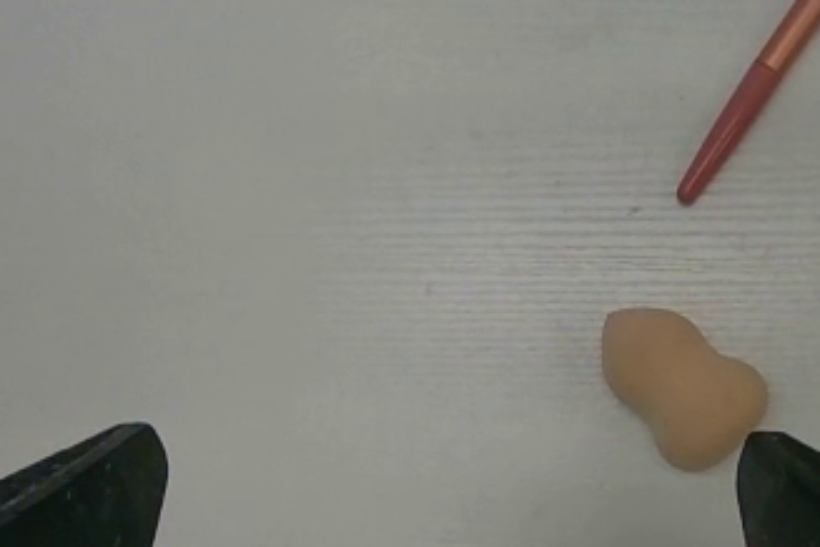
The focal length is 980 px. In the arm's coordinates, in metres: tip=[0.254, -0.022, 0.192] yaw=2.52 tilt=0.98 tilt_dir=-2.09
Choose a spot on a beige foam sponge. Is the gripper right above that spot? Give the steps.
Beige foam sponge: at (700, 400)
Where the gripper would land: (553, 434)
Error right in the image ~ 0.046 m
Error up in the image ~ 0.011 m
Image right, in the arm's axes = (cos(yaw), sin(yaw)) = (cos(2.52), sin(2.52)) = (-0.813, 0.582)
Image up, in the arm's axes = (-sin(yaw), cos(yaw)) = (-0.582, -0.813)
Move = error right * image right + error up * image up = 0.046 * (-0.813, 0.582) + 0.011 * (-0.582, -0.813) = (-0.044, 0.018) m
Goal = tip + move = (0.254, -0.022) + (-0.044, 0.018) = (0.210, -0.004) m
Length of the move = sqrt((-0.044)**2 + 0.018**2) = 0.048 m
Lined up (within 0.02 m)? 0.048 >= 0.02, so no
